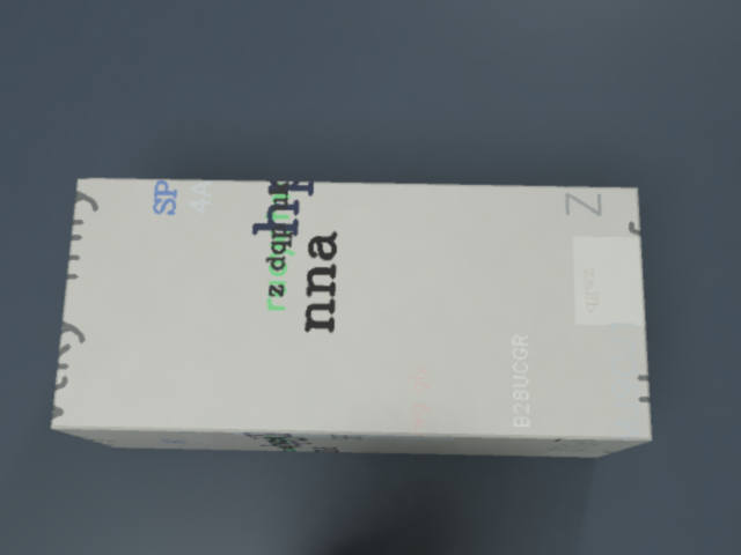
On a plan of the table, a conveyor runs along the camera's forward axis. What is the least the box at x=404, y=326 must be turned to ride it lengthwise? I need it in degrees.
88

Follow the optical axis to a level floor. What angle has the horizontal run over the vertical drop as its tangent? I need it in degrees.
15

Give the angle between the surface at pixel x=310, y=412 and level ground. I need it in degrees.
0

